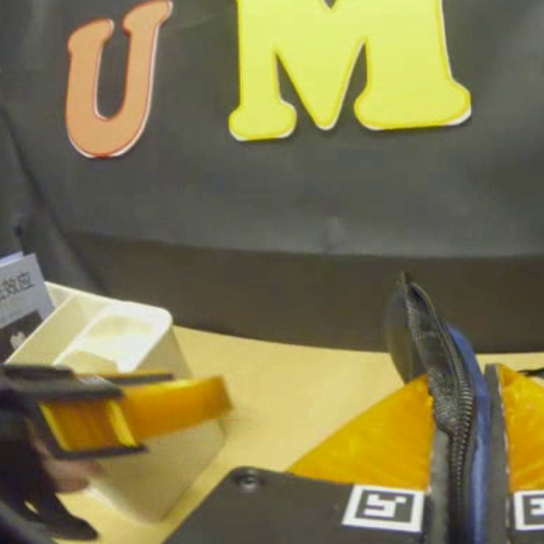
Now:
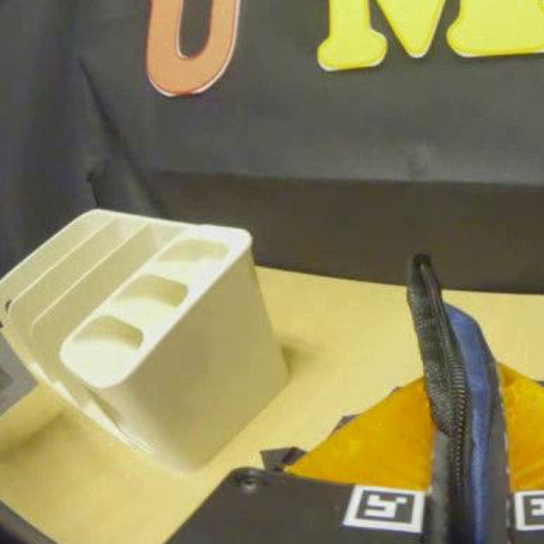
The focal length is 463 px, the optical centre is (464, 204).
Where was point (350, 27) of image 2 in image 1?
[260, 96]
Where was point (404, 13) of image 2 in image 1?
[312, 83]
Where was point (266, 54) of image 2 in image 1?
[180, 119]
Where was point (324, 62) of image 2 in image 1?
[235, 132]
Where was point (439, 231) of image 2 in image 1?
[353, 299]
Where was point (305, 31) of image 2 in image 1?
[218, 98]
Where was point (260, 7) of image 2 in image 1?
[175, 69]
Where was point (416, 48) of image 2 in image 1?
[325, 120]
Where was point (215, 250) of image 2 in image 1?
[140, 327]
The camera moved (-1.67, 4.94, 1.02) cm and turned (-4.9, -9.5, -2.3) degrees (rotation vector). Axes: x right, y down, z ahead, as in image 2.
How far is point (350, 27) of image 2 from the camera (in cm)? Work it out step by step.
In image 1: (260, 96)
Lens distortion: too large to triangulate
Estimated depth ≈ 59.0 cm
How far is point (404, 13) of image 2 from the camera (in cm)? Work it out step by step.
In image 1: (312, 83)
Lens distortion: too large to triangulate
Estimated depth ≈ 55.9 cm
